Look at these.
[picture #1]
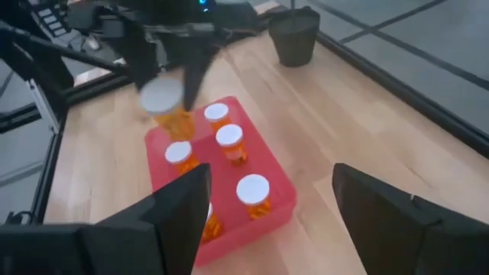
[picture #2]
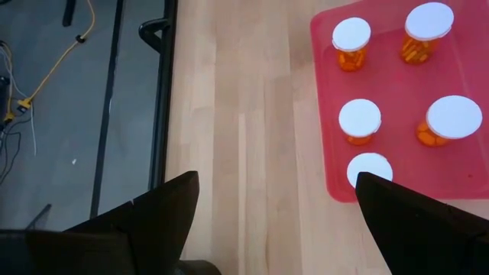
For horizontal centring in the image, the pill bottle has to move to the left.
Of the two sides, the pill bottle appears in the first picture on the left.
